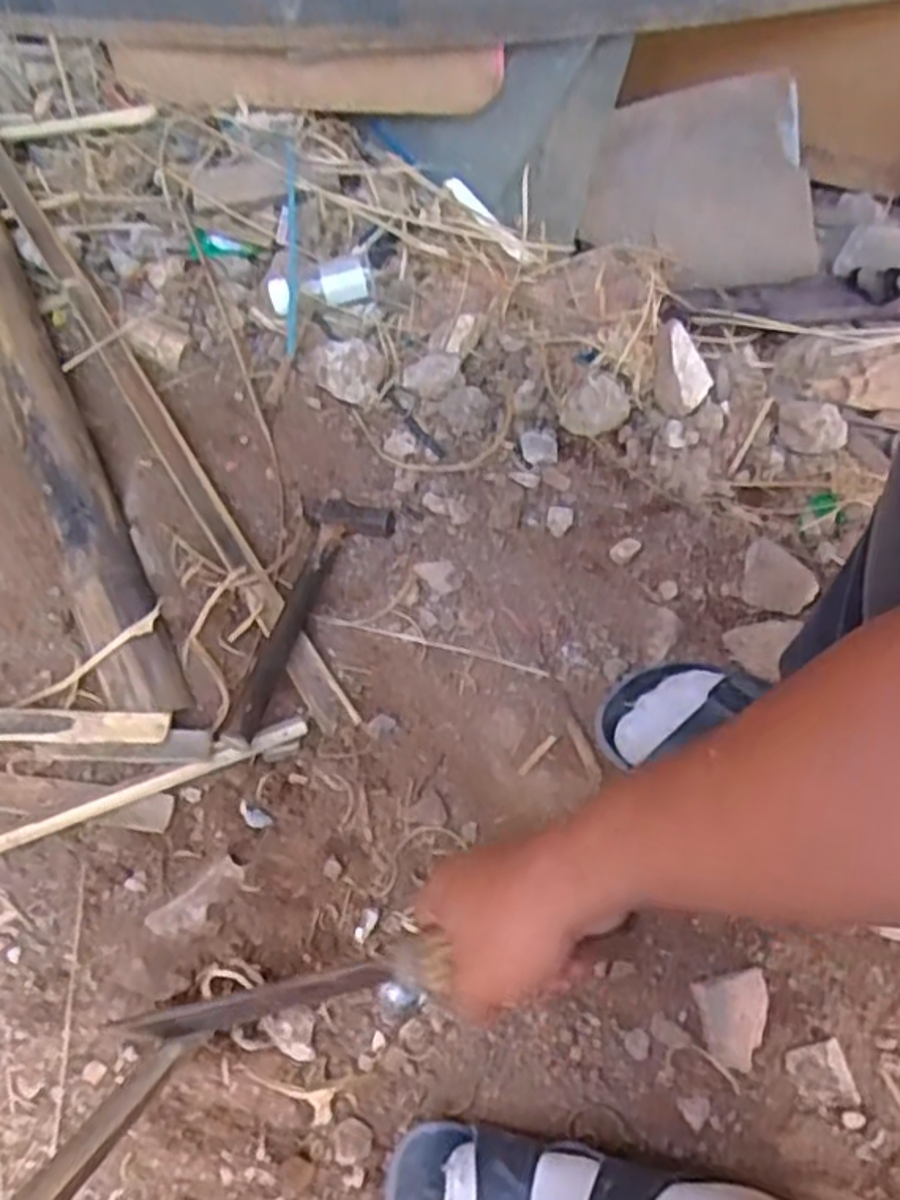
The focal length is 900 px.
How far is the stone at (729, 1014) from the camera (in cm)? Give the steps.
Opposite edges: (746, 969), (746, 1074)
Real size ≈ 6.7 cm
Size in the image = 1074 − 969 = 105 px
Distance from the camera = focal length × real size ÷ size in the image = 900 × 6.7 ÷ 105 = 57.4 cm
